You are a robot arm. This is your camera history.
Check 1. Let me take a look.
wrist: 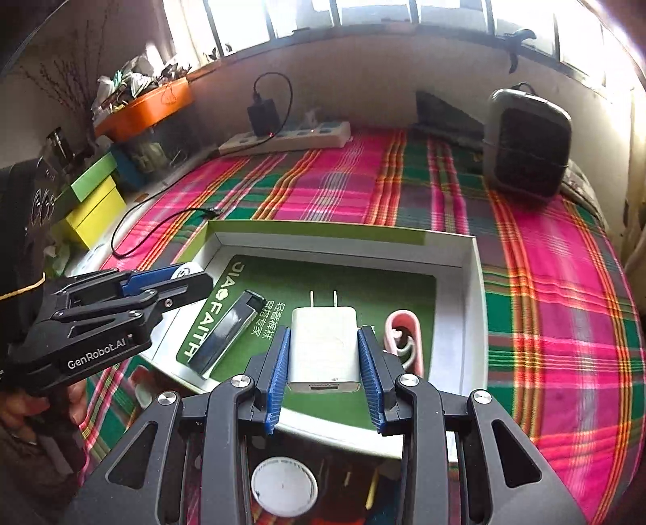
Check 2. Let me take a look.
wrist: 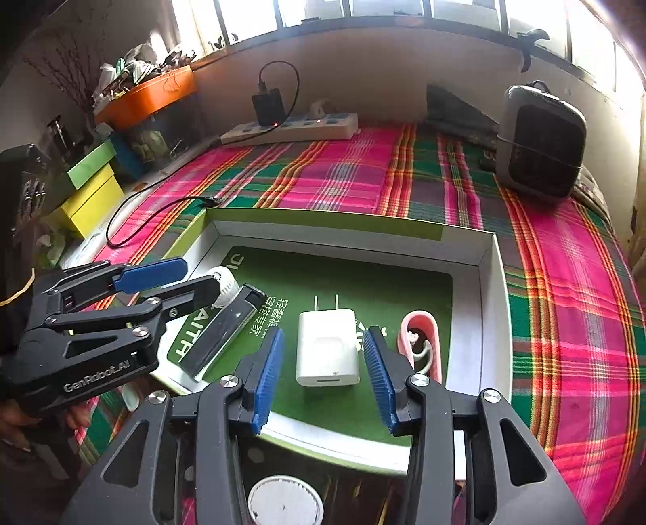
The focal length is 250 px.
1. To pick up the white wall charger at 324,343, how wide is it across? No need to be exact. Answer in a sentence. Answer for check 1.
The white wall charger at 324,343 is roughly 3 cm across.
